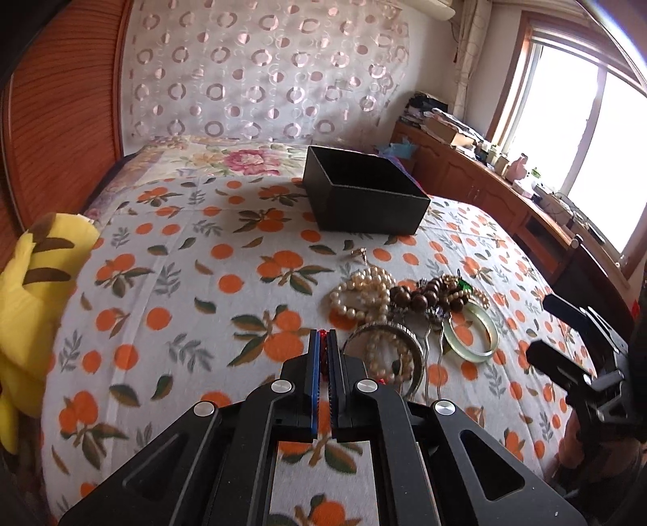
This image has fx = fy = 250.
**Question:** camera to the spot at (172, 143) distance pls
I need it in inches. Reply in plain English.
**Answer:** The estimated depth of the spot at (172, 143) from the camera is 38.3 in.

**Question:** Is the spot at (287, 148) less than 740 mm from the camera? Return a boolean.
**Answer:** False

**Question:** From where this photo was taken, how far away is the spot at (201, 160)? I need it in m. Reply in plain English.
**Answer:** The z-distance from the camera to the spot at (201, 160) is 0.939 m.

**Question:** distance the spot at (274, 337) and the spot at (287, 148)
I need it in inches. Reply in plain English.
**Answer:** The distance from the spot at (274, 337) to the spot at (287, 148) is 49.6 in.

